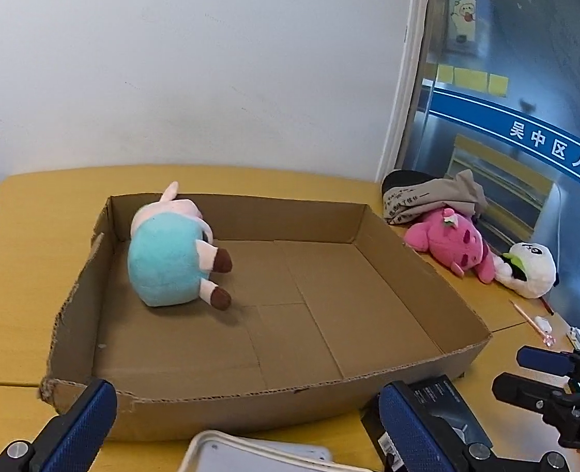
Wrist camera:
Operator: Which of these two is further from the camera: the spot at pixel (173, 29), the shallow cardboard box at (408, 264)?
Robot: The spot at pixel (173, 29).
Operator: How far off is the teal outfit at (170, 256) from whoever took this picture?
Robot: Roughly 28.8 cm.
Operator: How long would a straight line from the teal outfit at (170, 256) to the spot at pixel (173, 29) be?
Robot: Around 78.4 cm.
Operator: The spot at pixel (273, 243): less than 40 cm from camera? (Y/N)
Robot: N
